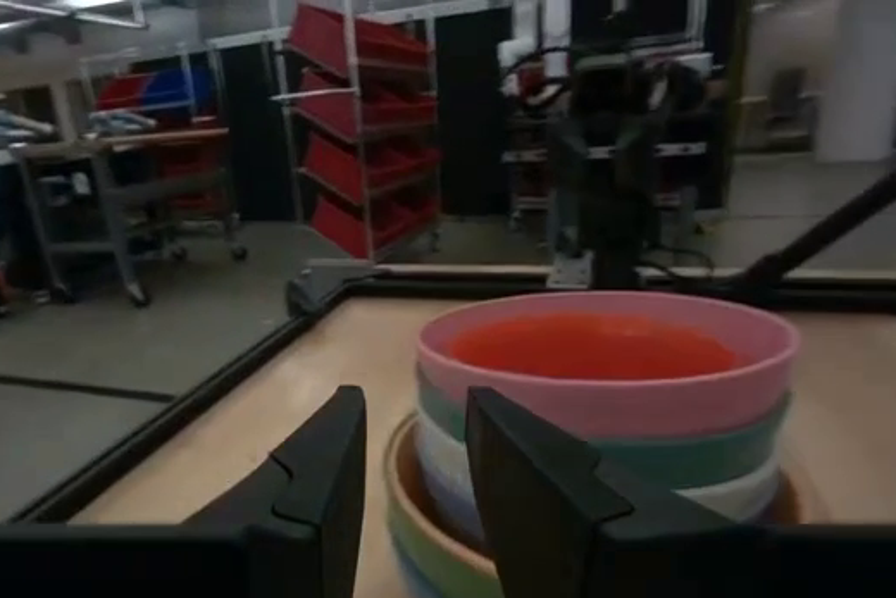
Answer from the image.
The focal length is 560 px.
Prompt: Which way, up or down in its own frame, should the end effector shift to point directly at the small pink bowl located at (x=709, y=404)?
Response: To aim directly at the small pink bowl located at (x=709, y=404), the end effector must shift, in its own frame, down.

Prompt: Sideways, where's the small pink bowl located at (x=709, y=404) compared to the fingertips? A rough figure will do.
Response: For the small pink bowl located at (x=709, y=404): 10 centimeters to the right.

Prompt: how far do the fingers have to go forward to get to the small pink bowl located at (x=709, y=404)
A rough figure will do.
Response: 6 centimeters ahead.

